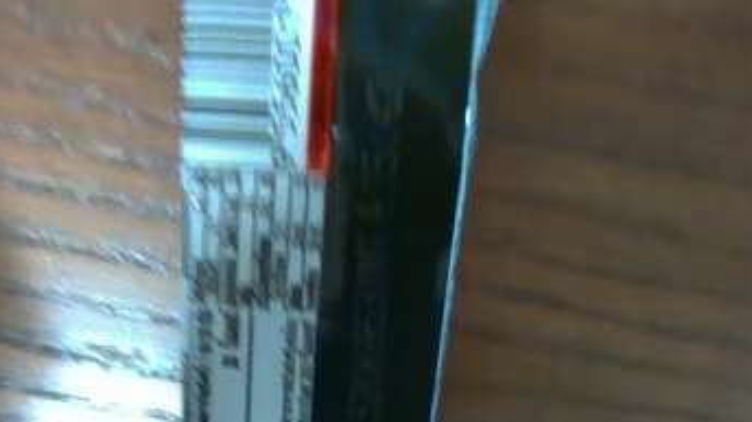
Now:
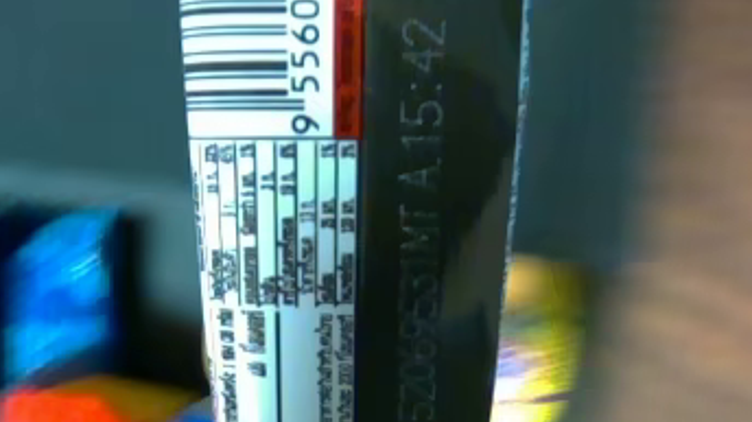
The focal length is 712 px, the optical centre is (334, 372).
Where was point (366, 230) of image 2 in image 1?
moved
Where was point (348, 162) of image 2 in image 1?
moved
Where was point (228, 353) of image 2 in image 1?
moved
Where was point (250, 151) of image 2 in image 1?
moved
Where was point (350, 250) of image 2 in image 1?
moved
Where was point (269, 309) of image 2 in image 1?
moved
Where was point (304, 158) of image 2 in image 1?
moved
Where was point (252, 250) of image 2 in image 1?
moved
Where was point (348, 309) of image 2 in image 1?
moved
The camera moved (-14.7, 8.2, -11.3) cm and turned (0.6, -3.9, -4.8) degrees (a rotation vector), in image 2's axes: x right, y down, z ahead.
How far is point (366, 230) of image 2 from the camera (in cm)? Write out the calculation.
In image 1: it moved, so can't triangulate
Depth by eye ≈ 6.1 cm
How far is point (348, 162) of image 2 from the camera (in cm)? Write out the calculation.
In image 1: it moved, so can't triangulate
Depth by eye ≈ 5.9 cm
